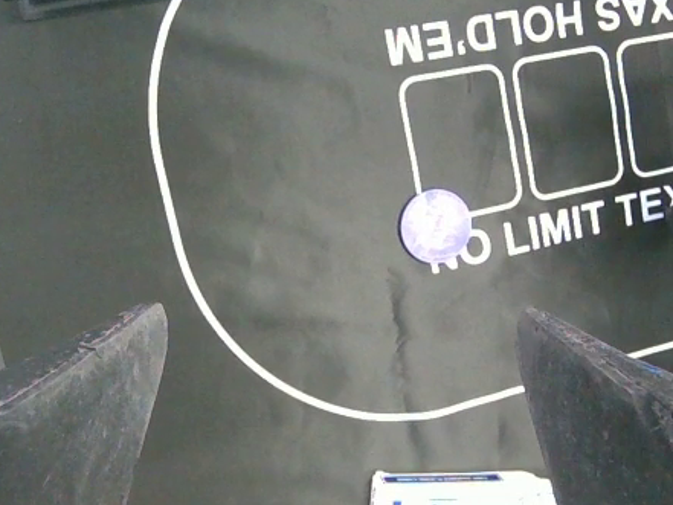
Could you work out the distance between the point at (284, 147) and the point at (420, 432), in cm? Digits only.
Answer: 20.6
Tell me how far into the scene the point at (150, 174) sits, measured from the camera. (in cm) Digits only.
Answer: 34.9
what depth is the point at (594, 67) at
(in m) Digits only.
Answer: 0.396
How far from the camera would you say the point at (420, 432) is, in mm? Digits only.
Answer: 397
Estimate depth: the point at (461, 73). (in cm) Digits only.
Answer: 37.9
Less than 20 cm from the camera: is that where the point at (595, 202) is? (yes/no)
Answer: no
